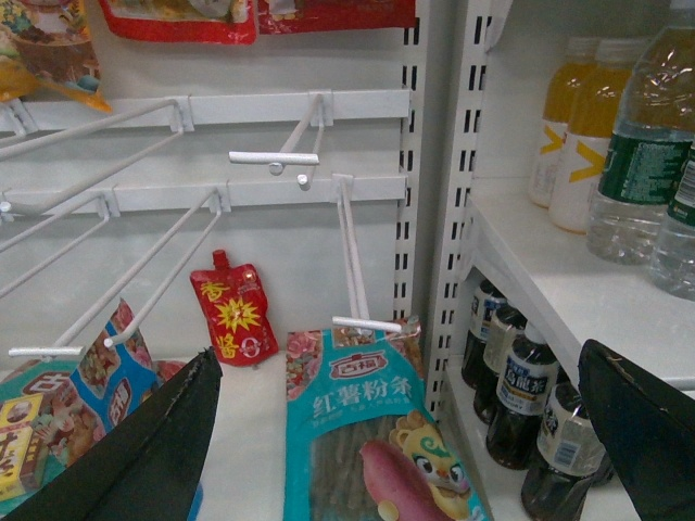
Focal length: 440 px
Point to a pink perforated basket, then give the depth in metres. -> No pink perforated basket in this image.
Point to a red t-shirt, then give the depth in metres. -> No red t-shirt visible.
Point to the sweet potato. -> [369, 445]
